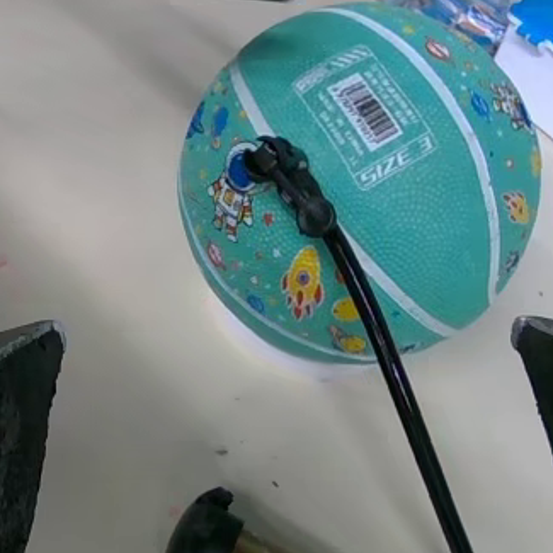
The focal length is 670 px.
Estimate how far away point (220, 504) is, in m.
0.27
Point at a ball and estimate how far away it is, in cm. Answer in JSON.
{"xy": [412, 126], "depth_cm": 25.7}
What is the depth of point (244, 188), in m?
0.28
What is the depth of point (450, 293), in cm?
28.4
